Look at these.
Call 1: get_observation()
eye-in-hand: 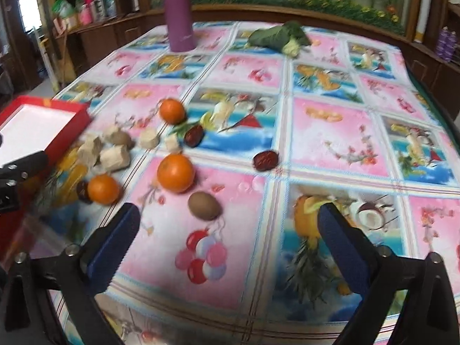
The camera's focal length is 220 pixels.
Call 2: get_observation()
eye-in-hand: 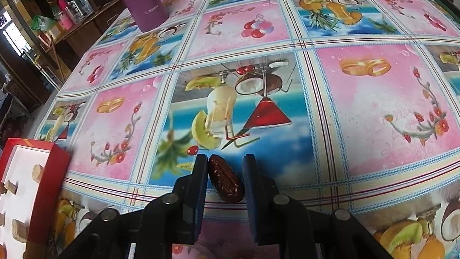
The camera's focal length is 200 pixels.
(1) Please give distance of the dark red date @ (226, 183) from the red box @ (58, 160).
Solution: 20.7 cm
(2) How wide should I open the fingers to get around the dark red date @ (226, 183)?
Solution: 1.6 cm
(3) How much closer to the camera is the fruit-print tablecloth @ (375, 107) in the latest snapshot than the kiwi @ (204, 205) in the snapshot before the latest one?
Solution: 4.3 cm
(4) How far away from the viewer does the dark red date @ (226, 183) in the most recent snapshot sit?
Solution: 11.6 cm
